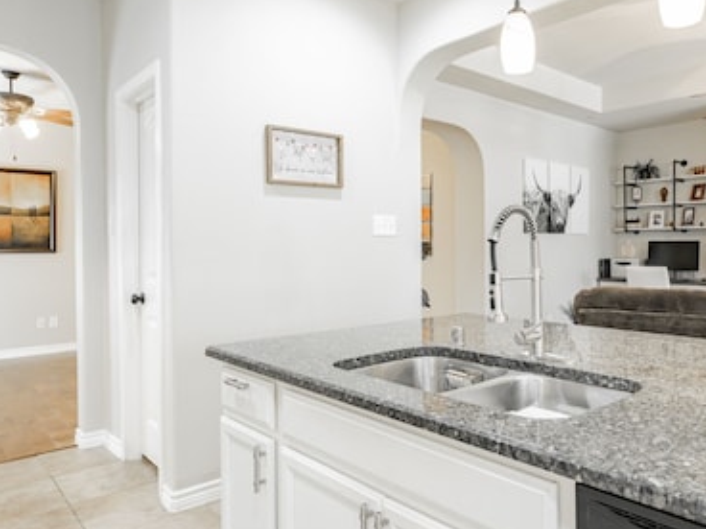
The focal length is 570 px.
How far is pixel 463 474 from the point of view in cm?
105

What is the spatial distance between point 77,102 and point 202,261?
152 cm

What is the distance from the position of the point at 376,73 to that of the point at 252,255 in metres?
1.39

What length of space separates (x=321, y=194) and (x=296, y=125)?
40 centimetres

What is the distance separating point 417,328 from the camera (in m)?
2.20

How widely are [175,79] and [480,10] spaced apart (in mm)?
1594

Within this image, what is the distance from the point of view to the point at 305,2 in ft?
10.6

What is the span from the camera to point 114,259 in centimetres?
369

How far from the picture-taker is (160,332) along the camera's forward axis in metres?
3.09

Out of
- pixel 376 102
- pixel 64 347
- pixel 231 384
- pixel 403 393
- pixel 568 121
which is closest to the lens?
pixel 403 393

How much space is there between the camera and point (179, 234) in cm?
284

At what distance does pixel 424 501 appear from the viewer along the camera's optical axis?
1.15 meters

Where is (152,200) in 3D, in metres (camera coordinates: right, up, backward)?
(-1.08, 0.36, -3.42)

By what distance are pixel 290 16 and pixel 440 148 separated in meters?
3.23

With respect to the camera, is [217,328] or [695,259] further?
[695,259]

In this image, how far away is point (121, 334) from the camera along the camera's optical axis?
3.64m

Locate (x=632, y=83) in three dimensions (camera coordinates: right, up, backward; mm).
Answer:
(2768, 1801, -5261)

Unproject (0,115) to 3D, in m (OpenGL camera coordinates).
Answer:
(-2.83, 1.23, -5.23)

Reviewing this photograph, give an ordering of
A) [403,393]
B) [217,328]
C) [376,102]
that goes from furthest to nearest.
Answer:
[376,102] → [217,328] → [403,393]

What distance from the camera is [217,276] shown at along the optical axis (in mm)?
2964

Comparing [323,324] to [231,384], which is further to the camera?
[323,324]

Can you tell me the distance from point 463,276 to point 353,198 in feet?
7.04

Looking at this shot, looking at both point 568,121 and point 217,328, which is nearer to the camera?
point 217,328
